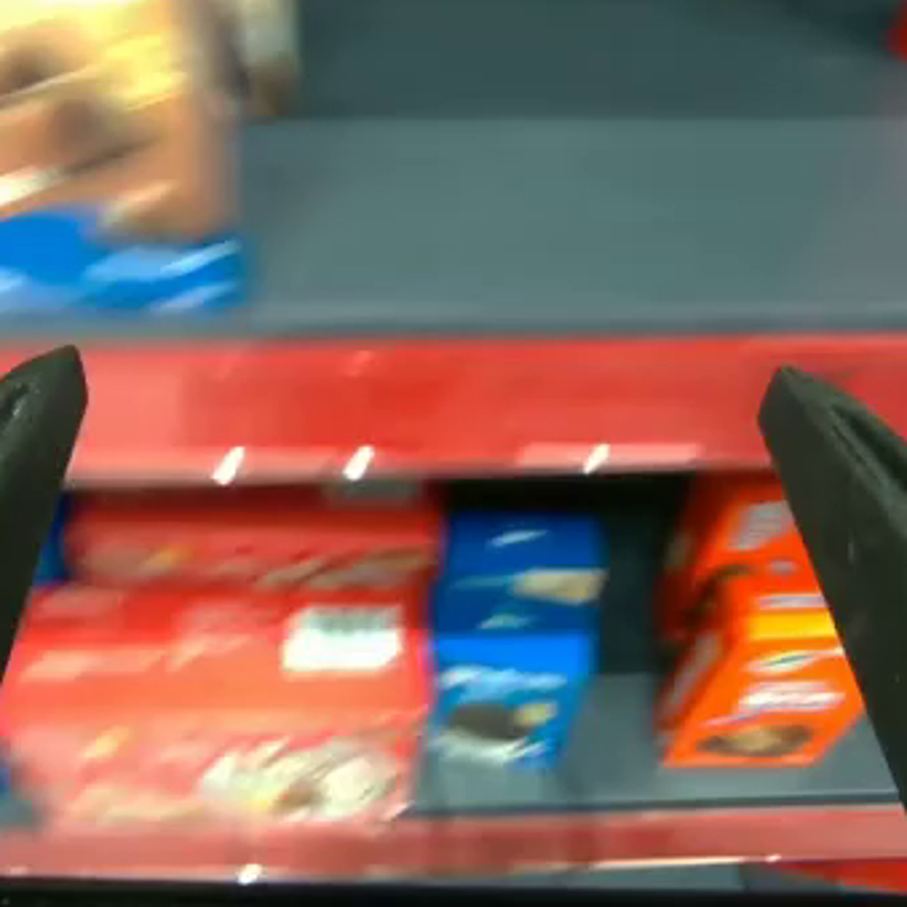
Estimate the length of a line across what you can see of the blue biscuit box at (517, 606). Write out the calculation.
Physical size ≈ 16.2 cm
Edge pixels: (504, 764), (525, 514)
Apparent size = √((525 − 504)² + (764 − 514)²) = 251 px
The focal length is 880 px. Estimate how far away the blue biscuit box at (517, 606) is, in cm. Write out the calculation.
Distance = focal length × physical size ÷ apparent size = 880 × 16.2 ÷ 251 = 56.8 cm
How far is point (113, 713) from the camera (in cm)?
43.4
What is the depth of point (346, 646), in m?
0.463
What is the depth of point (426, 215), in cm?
29.9
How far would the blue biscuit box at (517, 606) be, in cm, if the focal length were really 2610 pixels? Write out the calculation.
Distance = focal length × physical size ÷ apparent size = 2610 × 16.2 ÷ 251 = 168.5 cm
